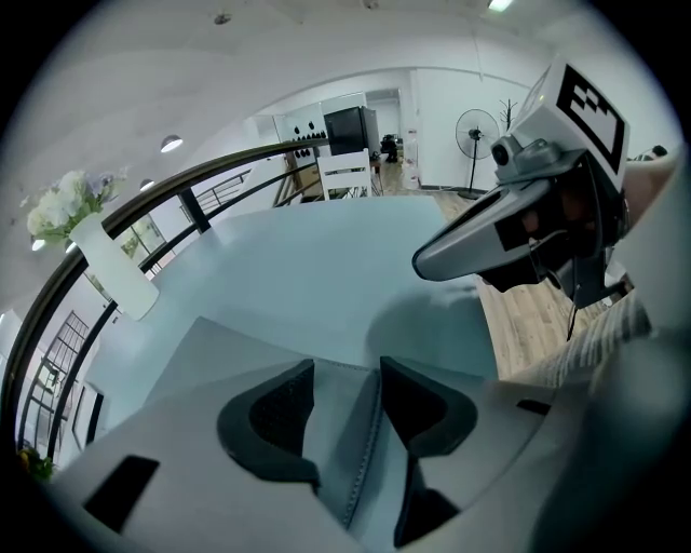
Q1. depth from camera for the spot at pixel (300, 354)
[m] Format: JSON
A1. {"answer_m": 0.117}

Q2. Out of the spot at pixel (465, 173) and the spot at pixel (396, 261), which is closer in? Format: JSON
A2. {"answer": "spot at pixel (396, 261)"}

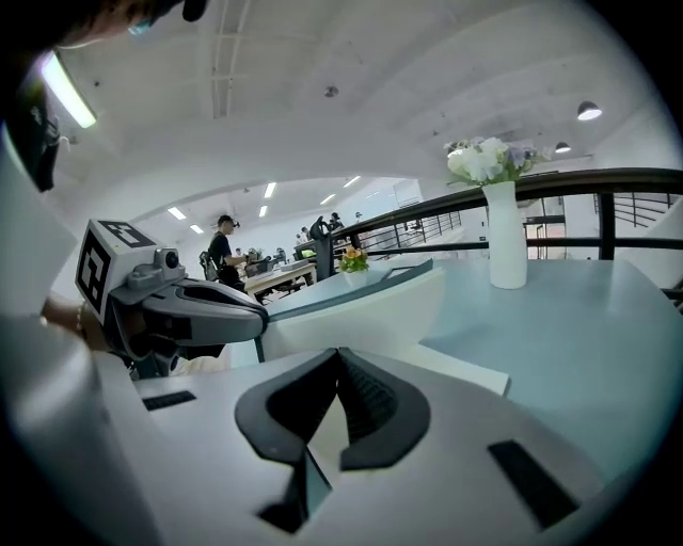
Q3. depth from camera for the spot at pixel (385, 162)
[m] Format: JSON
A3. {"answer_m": 3.318}

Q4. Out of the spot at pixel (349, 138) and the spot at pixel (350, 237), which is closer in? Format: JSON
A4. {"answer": "spot at pixel (350, 237)"}

